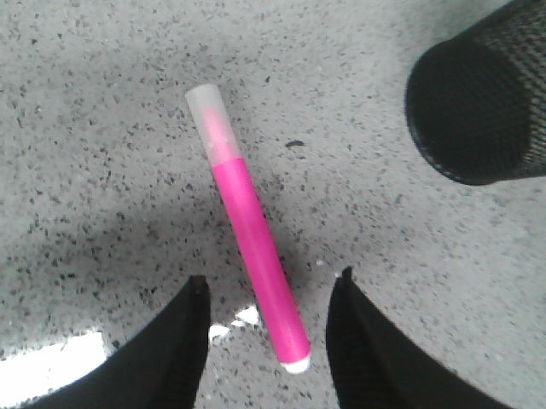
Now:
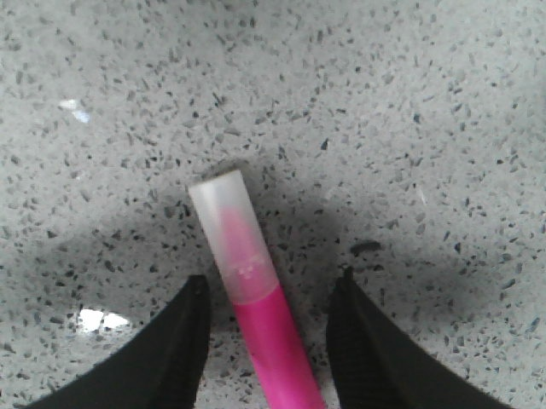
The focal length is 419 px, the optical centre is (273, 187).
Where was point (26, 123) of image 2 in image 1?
[80, 51]
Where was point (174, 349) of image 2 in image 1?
on the gripper
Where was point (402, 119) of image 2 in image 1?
[312, 68]
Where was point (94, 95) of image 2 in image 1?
[125, 38]
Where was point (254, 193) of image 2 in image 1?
[225, 106]
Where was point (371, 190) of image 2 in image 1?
[296, 109]
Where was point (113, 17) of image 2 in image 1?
out of view
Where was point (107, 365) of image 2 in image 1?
on the gripper
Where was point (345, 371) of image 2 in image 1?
on the gripper
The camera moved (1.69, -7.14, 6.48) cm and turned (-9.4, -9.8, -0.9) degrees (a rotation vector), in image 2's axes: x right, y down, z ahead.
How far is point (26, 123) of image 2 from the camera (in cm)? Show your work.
Same point in image 1: (80, 51)
Lens distortion: small
Corrected for the turn = (80, 51) rotated by (9.4, 9.8, 0.9) degrees = (154, -21)
Disparity in y = -21 − 123 = -144 px
Pixels from centre = -21 − 187 = -208 px
Depth = (focal length × move down − pixels from centre × move ahead) / disparity = (419 × (-7.14) − (-208) × 6.48) / (-144) = (-2991.66 − (-1347.84)) / (-144) = -1643.82 / (-144) = 11.4 cm
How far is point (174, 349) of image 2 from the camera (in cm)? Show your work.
Same point in image 1: it moves with the camera, so can't triangulate
Depth by eye ≈ 7.6 cm
